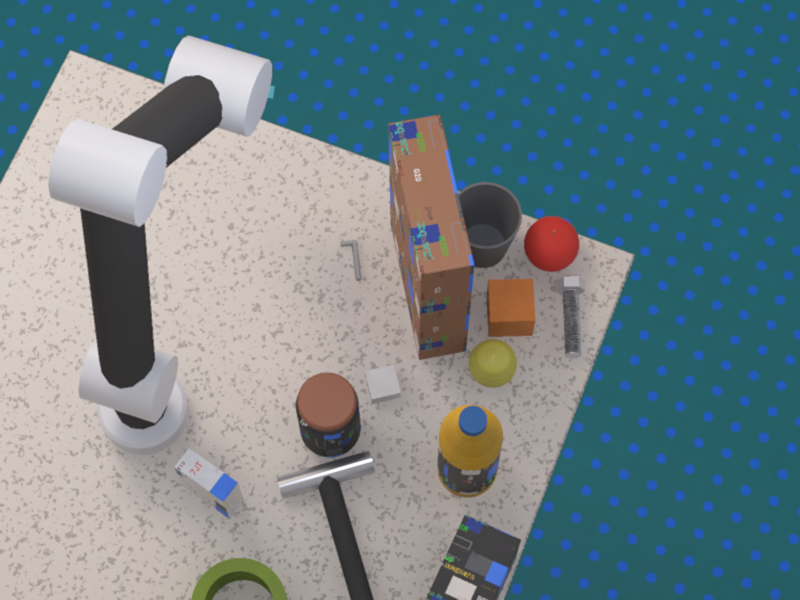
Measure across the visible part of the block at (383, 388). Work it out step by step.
Actual size ≈ 3.9 cm
Opposite edges: (379, 368), (386, 400)
Apparent size = √((386 - 379)² + (400 - 368)²) = 33 px
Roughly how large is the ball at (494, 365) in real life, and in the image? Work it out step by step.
Actual size ≈ 5.5 cm
Opposite edges: (475, 346), (509, 380)
Apparent size = √((509 - 475)² + (380 - 346)²) = 48 px
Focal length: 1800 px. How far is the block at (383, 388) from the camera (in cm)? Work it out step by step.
Distance from the camera = focal length · actual size / apparent size = 1800 · 3.9 / 33 = 212.7 cm
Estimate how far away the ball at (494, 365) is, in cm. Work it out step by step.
Distance from the camera = focal length · actual size / apparent size = 1800 · 5.5 / 48 = 206.2 cm
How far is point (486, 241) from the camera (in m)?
2.180
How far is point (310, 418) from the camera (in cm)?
198.6
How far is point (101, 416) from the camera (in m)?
2.070
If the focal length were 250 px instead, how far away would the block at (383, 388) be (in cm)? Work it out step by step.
Distance from the camera = focal length · actual size / apparent size = 250 · 3.9 / 33 = 29.5 cm
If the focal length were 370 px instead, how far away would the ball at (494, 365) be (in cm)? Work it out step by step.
Distance from the camera = focal length · actual size / apparent size = 370 · 5.5 / 48 = 42.4 cm
